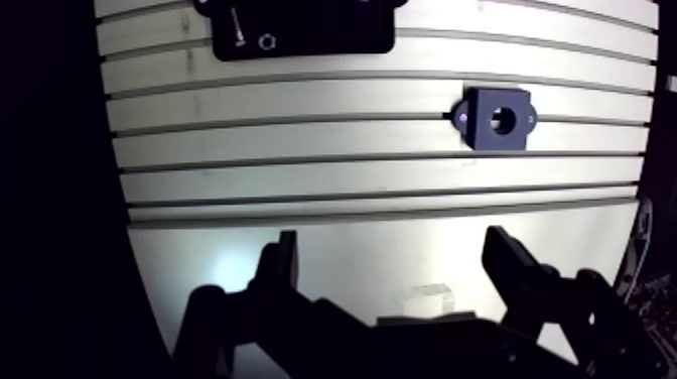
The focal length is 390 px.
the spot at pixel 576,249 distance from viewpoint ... 0.516 m
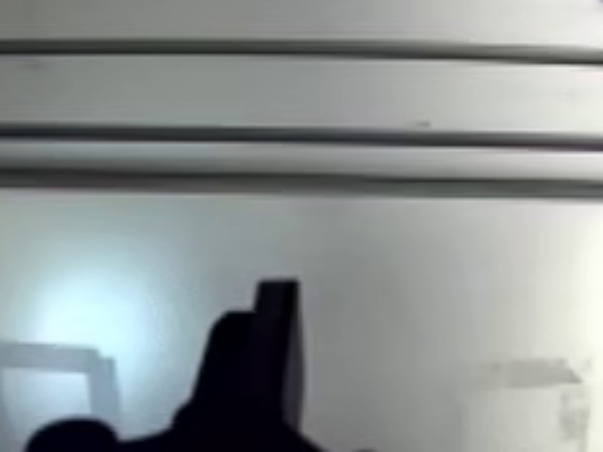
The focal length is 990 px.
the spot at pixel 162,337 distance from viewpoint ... 0.590 m
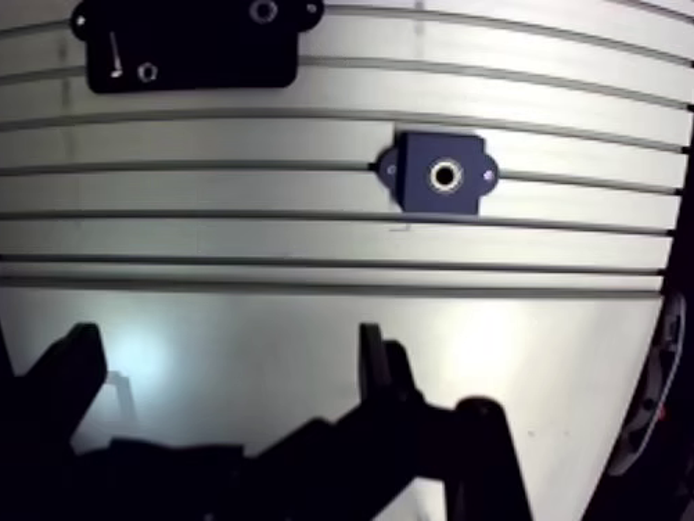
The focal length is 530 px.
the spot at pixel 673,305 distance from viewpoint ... 0.567 m
